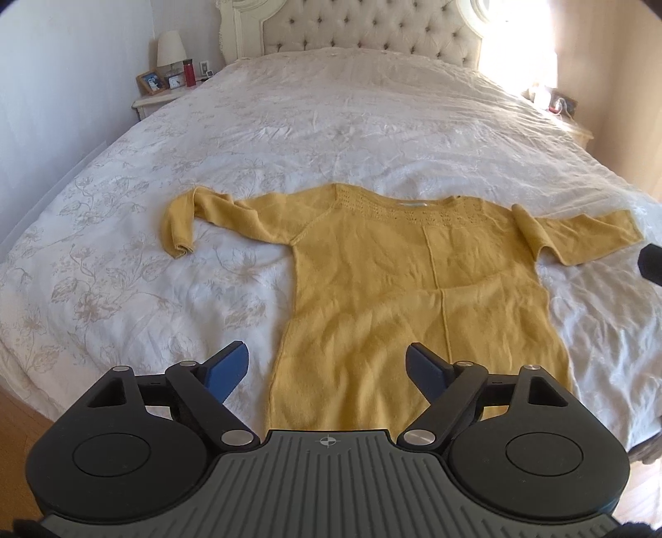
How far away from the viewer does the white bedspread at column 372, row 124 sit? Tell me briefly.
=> Roughly 80.5 cm.
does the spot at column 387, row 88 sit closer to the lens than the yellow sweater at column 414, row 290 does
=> No.
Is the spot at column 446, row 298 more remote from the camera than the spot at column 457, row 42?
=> No.
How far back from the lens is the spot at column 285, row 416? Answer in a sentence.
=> The depth is 29.7 cm.
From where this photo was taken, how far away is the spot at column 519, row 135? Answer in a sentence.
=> The camera is 84.7 cm from the spot at column 519, row 135.
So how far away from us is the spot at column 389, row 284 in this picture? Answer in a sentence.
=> I'd say 41.2 cm.
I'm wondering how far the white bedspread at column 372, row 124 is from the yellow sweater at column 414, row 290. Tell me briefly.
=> approx 60.9 cm
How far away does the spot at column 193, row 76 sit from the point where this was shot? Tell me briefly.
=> 141.8 cm.
